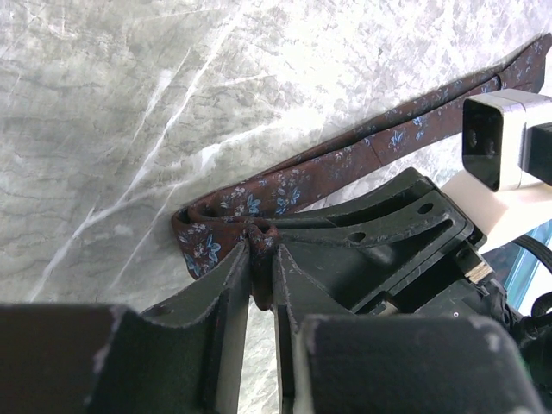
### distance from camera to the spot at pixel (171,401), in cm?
5.4 centimeters

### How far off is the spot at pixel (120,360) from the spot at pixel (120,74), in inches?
5.3 inches

